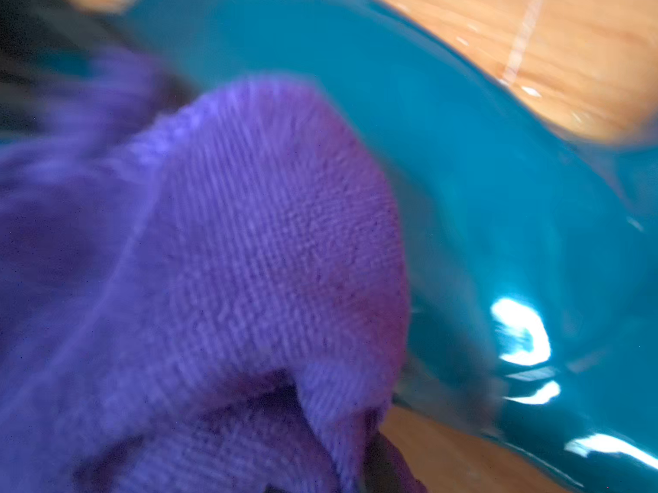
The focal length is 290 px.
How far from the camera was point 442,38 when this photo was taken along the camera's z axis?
255 mm

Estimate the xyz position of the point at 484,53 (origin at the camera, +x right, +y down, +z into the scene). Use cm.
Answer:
(13.2, -15.2, 24.5)

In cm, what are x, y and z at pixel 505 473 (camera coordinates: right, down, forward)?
(8.2, 9.9, 13.3)

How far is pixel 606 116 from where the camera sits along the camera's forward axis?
0.211 metres

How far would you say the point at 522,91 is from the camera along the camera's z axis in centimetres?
22.6

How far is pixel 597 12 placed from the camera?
25.1cm

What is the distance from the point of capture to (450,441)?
0.142 meters

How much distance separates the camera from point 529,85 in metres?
0.228

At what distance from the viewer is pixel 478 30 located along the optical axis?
0.840ft

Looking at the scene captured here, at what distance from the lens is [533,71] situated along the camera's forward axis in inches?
9.19

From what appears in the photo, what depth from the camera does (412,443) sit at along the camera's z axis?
0.476 ft

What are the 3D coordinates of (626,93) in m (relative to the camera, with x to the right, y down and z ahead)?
(0.227, -0.109, 0.217)
